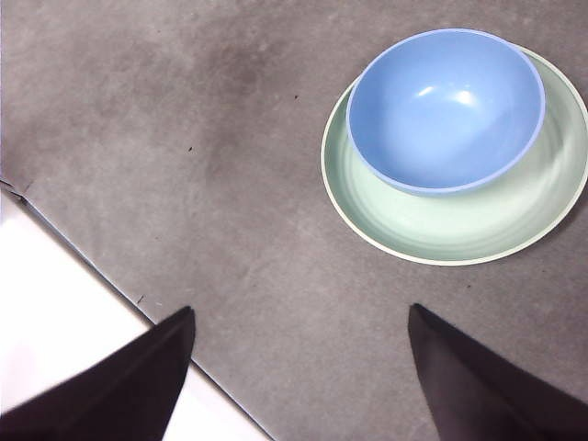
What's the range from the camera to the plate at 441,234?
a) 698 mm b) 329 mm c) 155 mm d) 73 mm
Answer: b)
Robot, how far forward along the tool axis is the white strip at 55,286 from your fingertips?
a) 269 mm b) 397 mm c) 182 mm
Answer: a)
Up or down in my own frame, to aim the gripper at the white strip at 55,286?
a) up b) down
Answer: b)
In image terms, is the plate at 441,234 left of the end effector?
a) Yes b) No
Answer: b)
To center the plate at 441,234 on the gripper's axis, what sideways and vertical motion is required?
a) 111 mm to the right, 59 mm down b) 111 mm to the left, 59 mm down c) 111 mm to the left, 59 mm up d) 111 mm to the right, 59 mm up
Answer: a)
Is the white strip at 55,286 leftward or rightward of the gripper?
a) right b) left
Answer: b)
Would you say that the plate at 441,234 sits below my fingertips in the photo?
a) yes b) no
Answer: b)
